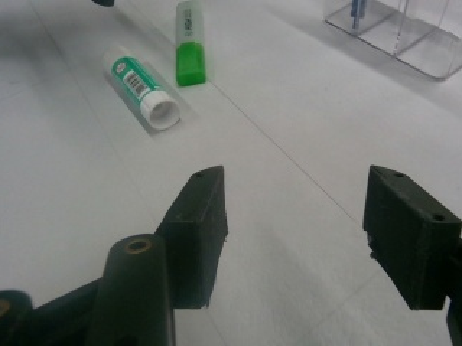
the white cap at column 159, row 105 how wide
The real width of the white cap at column 159, row 105 is roughly 2.7 cm.
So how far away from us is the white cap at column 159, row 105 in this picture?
Seen from the camera, the white cap at column 159, row 105 lies at a depth of 21.9 cm.
